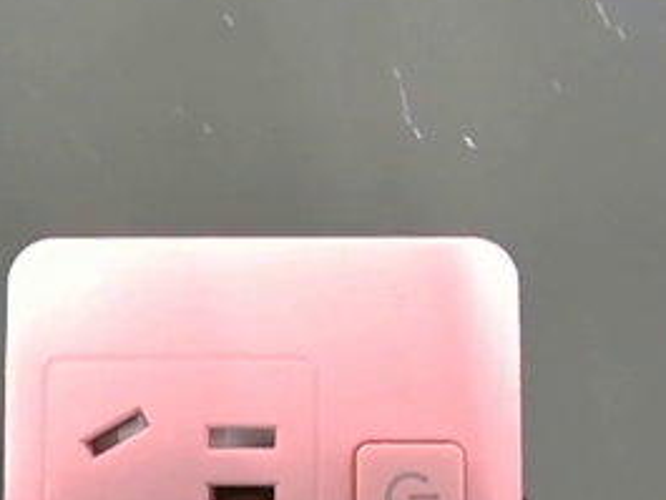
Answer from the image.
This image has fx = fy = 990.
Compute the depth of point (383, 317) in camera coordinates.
11.5 centimeters
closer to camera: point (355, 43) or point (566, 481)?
point (566, 481)
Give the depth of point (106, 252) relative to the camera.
11.8 centimeters
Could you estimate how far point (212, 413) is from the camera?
11.3 centimeters
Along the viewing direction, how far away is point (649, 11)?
23.8 centimeters
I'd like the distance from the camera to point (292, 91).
24.4 centimeters
